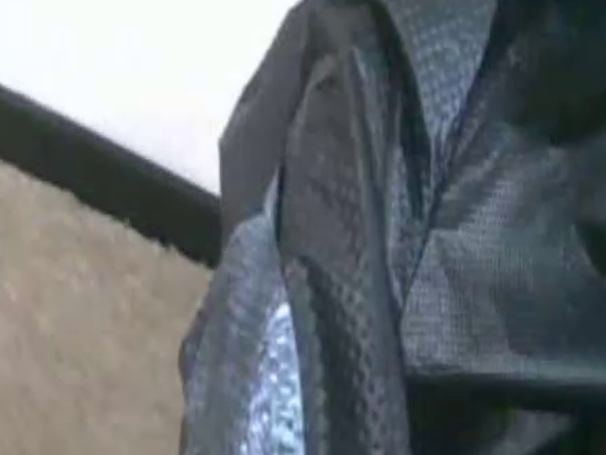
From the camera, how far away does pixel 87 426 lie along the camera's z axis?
0.455m

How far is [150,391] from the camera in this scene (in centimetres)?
49.2

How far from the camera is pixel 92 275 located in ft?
1.684

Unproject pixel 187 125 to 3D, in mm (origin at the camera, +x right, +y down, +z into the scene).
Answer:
(-85, -55, 495)

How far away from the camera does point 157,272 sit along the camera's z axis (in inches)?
21.38

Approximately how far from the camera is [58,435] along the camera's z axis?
442mm

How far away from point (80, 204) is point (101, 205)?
0.056ft

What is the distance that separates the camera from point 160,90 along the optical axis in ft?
1.575

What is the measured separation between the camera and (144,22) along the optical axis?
451mm

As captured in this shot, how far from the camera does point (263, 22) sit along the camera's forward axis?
44.6cm

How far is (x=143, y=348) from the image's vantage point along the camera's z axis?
0.505 metres

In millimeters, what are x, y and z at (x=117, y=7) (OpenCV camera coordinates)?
(-123, -108, 446)

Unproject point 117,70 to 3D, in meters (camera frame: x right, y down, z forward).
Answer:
(-0.131, -0.082, 0.473)
